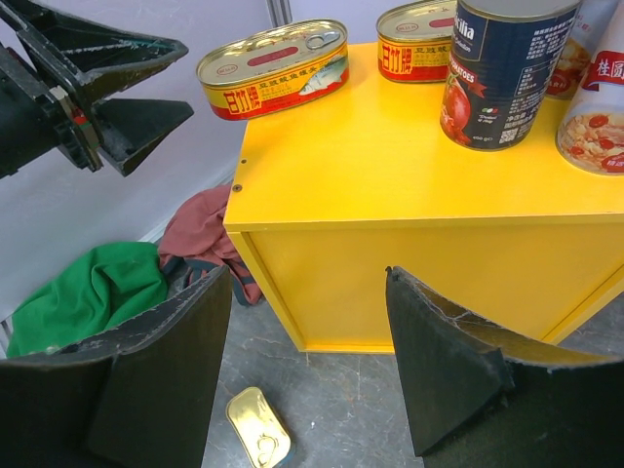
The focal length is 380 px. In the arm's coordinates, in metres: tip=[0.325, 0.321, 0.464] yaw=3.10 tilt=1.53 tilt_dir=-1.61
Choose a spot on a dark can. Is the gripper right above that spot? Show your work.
Dark can: pixel (508, 41)
Spot straight below the gripper: (357, 445)
Error right in the picture ≈ 0.124 m
Error up in the picture ≈ 0.156 m
Picture right, in the arm's axes = (cos(yaw), sin(yaw)) = (cos(3.10), sin(3.10)) = (-0.999, 0.042)
Picture up, in the arm's axes = (-sin(yaw), cos(yaw)) = (-0.042, -0.999)
Move = error right * picture right + error up * picture up = 0.124 * (-0.999, 0.042) + 0.156 * (-0.042, -0.999) = (-0.130, -0.151) m
New position = tip + move = (0.325, 0.321) + (-0.130, -0.151) = (0.195, 0.170) m
Length of the move = sqrt((-0.130)^2 + (-0.151)^2) = 0.199 m
Lined up (within 0.02 m)? 0.199 >= 0.02, so no
